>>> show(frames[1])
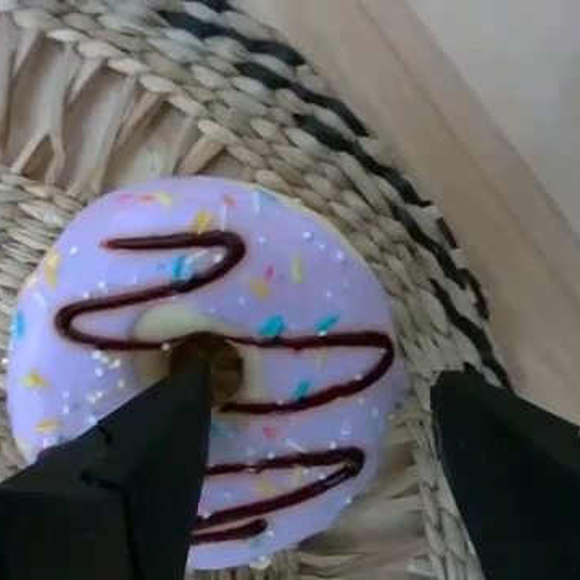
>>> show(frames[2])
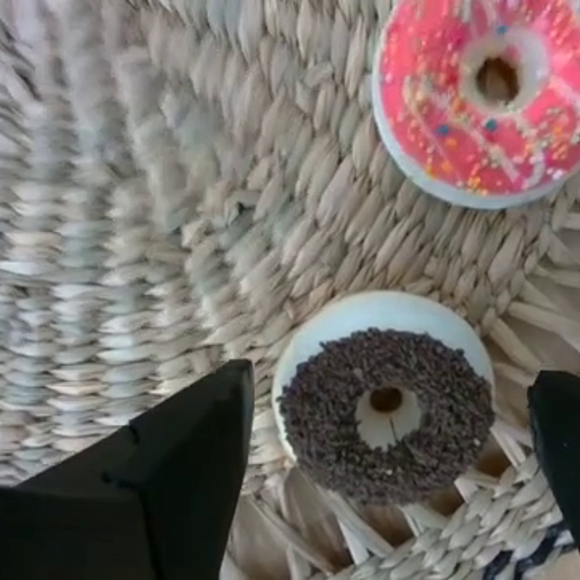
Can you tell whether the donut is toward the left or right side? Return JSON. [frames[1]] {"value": "left"}
